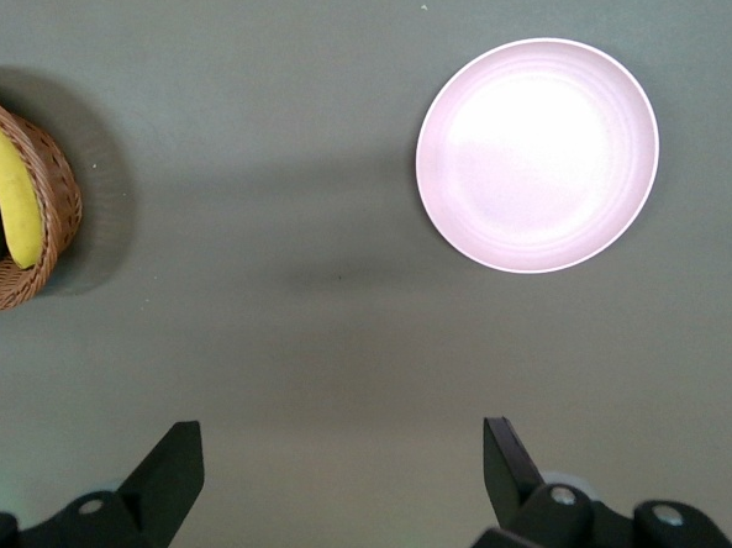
Input: left or right to line up w/ the pale pink plate at (x=536, y=156)?
Output: Right
Input: wrist camera vertical offset from the gripper axis to the pale pink plate at (x=536, y=156)
(in m)
Output: Up 0.115m
Input: how far do I still have to push forward to be even with the pale pink plate at (x=536, y=156)
(in m)
Output: 0.267m
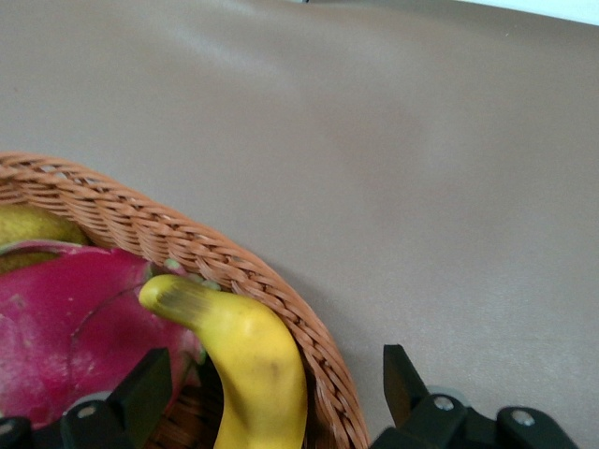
Input: left or right to line up w/ the dragon fruit at (x=66, y=327)?
Output: Left
Input: wrist camera vertical offset from the gripper axis to the dragon fruit at (x=66, y=327)
(in m)
Output: Up 0.019m
